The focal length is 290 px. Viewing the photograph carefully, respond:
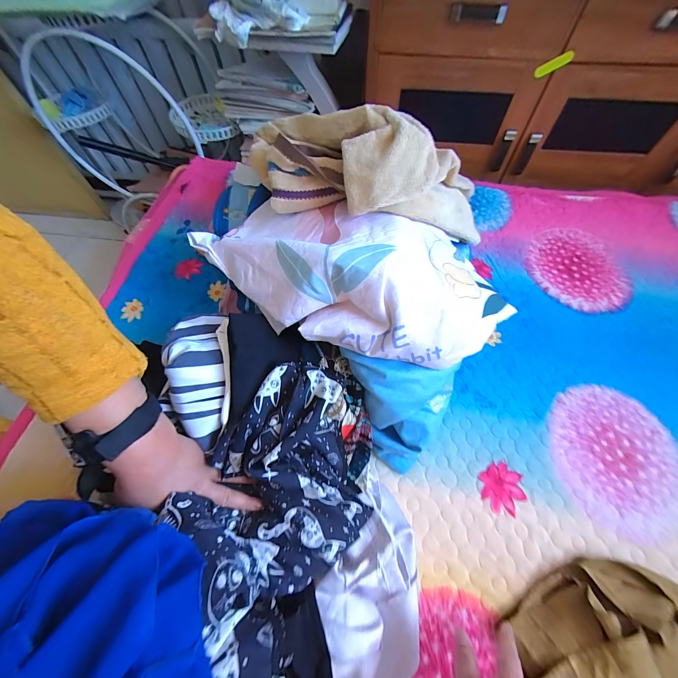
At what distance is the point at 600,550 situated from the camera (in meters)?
0.41

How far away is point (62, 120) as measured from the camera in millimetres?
971

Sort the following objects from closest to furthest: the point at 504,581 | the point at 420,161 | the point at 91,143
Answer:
the point at 420,161
the point at 504,581
the point at 91,143

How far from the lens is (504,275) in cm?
65.0

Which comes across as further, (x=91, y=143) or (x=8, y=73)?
(x=8, y=73)

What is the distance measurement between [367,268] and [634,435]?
1.742ft

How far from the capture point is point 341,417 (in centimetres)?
41.6

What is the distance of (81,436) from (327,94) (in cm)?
97.4

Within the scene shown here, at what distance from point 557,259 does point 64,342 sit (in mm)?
857

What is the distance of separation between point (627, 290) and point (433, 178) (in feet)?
1.84

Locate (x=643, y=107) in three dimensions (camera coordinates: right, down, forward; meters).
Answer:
(0.654, -0.497, 0.623)

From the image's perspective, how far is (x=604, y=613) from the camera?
1.116 feet

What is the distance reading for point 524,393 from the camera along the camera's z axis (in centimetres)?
52.0

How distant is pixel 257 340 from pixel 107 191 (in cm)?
164.1

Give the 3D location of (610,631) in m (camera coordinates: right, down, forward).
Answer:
(0.310, 0.334, 0.332)

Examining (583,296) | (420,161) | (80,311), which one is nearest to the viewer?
(80,311)

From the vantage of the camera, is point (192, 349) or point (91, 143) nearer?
point (192, 349)

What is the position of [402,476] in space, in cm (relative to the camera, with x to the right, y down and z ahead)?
(10.2, 22.0, 46.4)

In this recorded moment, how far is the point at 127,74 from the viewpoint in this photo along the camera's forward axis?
3.513 feet

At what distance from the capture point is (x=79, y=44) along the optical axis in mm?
1022

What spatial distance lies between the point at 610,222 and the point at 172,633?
105.0 centimetres

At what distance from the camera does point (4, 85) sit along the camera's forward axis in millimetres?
1047

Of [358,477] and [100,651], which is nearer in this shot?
[100,651]
